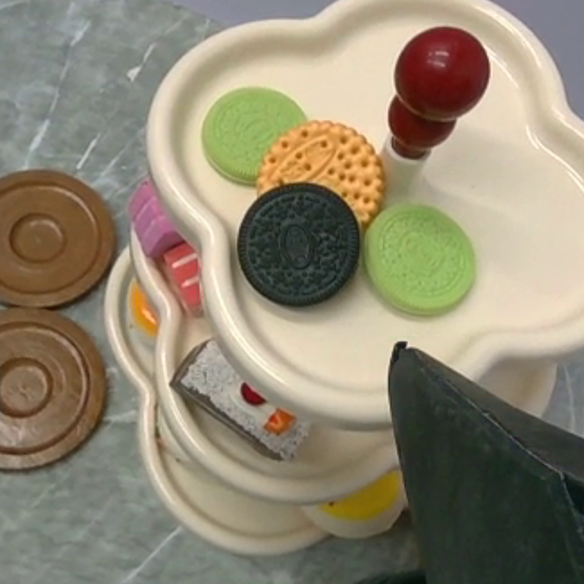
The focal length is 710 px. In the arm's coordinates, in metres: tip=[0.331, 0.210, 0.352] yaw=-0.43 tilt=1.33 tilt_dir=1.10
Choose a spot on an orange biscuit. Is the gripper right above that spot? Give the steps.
Orange biscuit: at (329, 153)
Going straight down, the gripper lands at: (135, 532)
Gap right in the picture: about 0.058 m
Gap up in the picture: about 0.109 m
Picture right, in the arm's axes = (cos(yaw), sin(yaw)) = (cos(-0.43), sin(-0.43)) = (0.909, -0.417)
Picture up, in the arm's axes = (-sin(yaw), cos(yaw)) = (0.417, 0.909)
Move = gap right * picture right + gap up * picture up = 0.058 * (0.909, -0.417) + 0.109 * (0.417, 0.909) = (0.098, 0.075) m
New position = tip + move = (0.331, 0.210) + (0.098, 0.075) = (0.429, 0.285) m
Distance to move = sqrt(0.098^2 + 0.075^2) = 0.123 m
Lined up (within 0.02 m)? 0.123 >= 0.02, so no
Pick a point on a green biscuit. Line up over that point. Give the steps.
Green biscuit: at (248, 117)
Going straight down, the gripper lands at: (135, 532)
Gap right in the picture: about 0.031 m
Gap up in the picture: about 0.138 m
Picture right, in the arm's axes = (cos(yaw), sin(yaw)) = (cos(-0.43), sin(-0.43)) = (0.909, -0.417)
Picture up, in the arm's axes = (-sin(yaw), cos(yaw)) = (0.417, 0.909)
Move = gap right * picture right + gap up * picture up = 0.031 * (0.909, -0.417) + 0.138 * (0.417, 0.909) = (0.086, 0.113) m
New position = tip + move = (0.331, 0.210) + (0.086, 0.113) = (0.417, 0.323) m
Distance to move = sqrt(0.086^2 + 0.113^2) = 0.142 m
Lined up before moving (within 0.02 m)? 0.142 >= 0.02, so no
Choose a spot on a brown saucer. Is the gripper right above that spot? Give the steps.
Brown saucer: at (36, 232)
Going straight down, the gripper lands at: (135, 532)
Gap right in the picture: about -0.082 m
Gap up in the picture: about 0.202 m
Picture right, in the arm's axes = (cos(yaw), sin(yaw)) = (cos(-0.43), sin(-0.43)) = (0.909, -0.417)
Picture up, in the arm's axes = (-sin(yaw), cos(yaw)) = (0.417, 0.909)
Move = gap right * picture right + gap up * picture up = -0.082 * (0.909, -0.417) + 0.202 * (0.417, 0.909) = (0.010, 0.218) m
New position = tip + move = (0.331, 0.210) + (0.010, 0.218) = (0.341, 0.428) m
Distance to move = sqrt(0.010^2 + 0.218^2) = 0.218 m
Lined up (within 0.02 m)? 0.218 >= 0.02, so no
